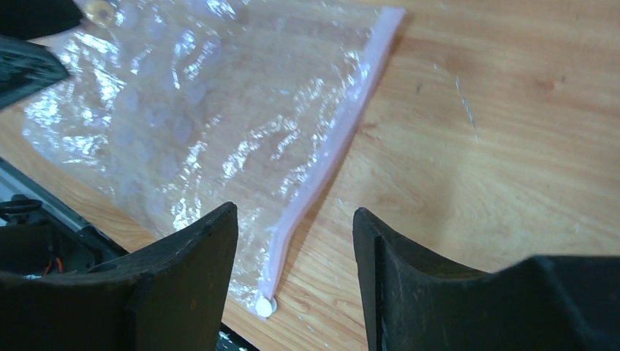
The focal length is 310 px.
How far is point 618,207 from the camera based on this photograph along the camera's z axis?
16.9cm

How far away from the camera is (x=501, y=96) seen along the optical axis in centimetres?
19.2

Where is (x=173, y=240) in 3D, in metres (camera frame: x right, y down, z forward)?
(-0.042, 0.021, 0.098)

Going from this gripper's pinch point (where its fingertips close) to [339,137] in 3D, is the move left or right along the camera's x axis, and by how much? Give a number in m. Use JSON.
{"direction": "right", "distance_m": 0.031}

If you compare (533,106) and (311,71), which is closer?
(533,106)

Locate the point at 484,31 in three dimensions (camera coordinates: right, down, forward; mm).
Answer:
(113, -90, 197)

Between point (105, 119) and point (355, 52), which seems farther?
point (105, 119)

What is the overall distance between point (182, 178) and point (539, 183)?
28.6 cm

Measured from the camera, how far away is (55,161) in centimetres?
40.2

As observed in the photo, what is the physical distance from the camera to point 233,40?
0.281 m

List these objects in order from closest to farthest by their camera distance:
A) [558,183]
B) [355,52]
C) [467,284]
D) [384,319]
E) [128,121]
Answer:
[467,284] → [384,319] → [558,183] → [355,52] → [128,121]

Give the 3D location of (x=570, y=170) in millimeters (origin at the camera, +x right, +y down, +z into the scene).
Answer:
(151, -2, 178)

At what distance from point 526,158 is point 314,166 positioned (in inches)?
5.46

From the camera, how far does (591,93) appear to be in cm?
17.4

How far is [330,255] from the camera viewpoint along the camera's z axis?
0.239 meters

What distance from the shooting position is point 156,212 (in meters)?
0.320

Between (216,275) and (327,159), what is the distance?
0.473 ft

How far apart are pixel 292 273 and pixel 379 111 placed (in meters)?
0.143

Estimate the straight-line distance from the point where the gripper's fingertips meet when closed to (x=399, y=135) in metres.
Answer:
0.108

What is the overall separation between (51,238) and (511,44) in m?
0.499

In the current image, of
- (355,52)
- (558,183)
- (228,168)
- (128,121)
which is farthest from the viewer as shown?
(128,121)

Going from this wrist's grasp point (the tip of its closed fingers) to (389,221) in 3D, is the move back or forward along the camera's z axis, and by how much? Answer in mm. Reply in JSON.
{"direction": "forward", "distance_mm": 71}

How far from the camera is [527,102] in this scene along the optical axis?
0.613ft

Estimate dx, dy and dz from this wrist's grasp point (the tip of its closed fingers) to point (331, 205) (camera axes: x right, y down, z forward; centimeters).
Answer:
(2.5, 0.6, 9.0)

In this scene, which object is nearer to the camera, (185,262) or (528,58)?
(185,262)

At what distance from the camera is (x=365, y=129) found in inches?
9.00

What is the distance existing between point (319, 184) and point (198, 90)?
0.153 meters
